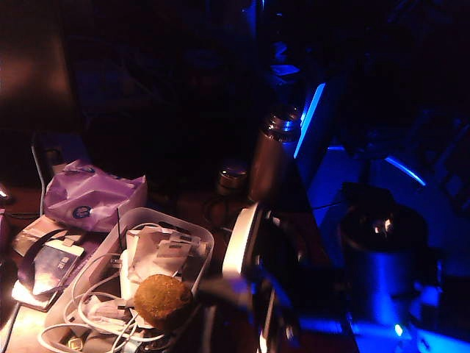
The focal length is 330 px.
> I need to line up with the fuzzy olive-brown oval kiwi near (161, 298). How far sideways, in inches?
Something like 3.4 inches left.
> Along the approach vector, what's the offset from the TCP to the fuzzy olive-brown oval kiwi near (161, 298), in inches?
8.3 inches more.
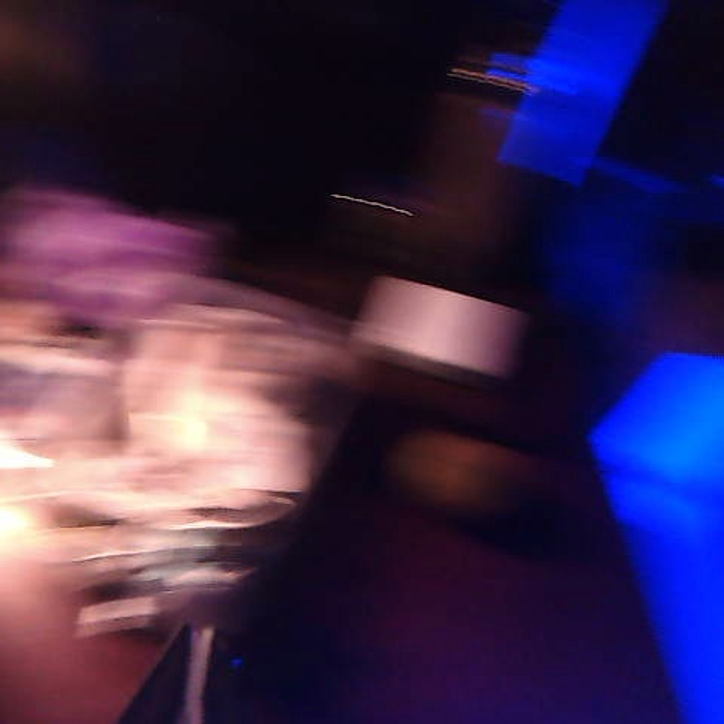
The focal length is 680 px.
> I need to line up with the pale box near (180, 424). How far sideways, in inches?
Something like 2.0 inches left.
> Along the approach vector, what's the offset from the TCP to the pale box near (180, 424), in inches?
12.5 inches more.
